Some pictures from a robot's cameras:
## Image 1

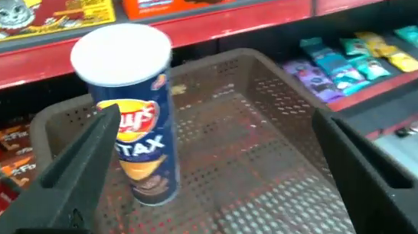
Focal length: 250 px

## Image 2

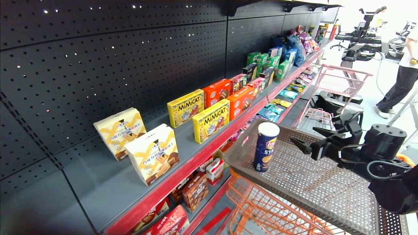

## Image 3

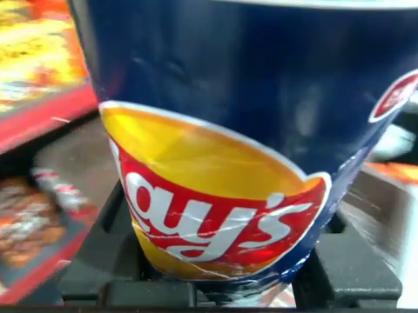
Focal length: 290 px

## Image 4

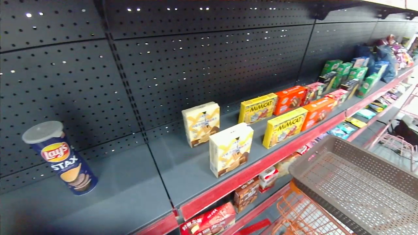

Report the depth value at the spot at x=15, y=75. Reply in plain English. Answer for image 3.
41.4 centimetres.
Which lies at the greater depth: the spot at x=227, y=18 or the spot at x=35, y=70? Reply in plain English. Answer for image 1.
The spot at x=227, y=18, by depth.
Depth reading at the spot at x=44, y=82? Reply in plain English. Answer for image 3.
45.3 centimetres, roughly.
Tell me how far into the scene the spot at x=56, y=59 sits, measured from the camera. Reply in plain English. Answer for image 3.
45.4 centimetres, roughly.
